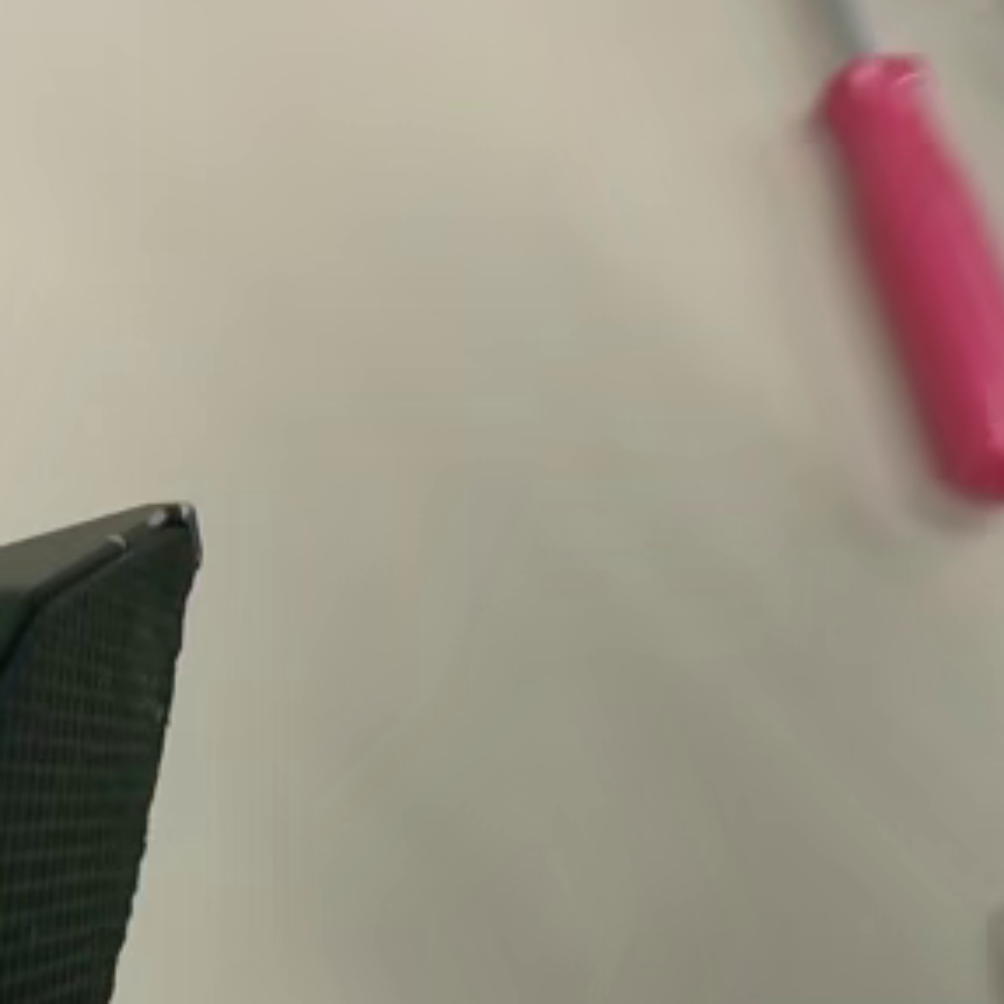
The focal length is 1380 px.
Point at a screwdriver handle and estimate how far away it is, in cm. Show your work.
Pixel: (977, 379)
Edge pixels: (879, 300), (994, 257)
Apparent size = sqrt((994 - 879)**2 + (300 - 257)**2) = 123 px
True size ~ 2.1 cm
Depth = focal length * true size / apparent size = 1380 * 2.1 / 123 = 23.6 cm
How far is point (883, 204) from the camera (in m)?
0.247
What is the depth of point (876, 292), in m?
0.248
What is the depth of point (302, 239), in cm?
23.5
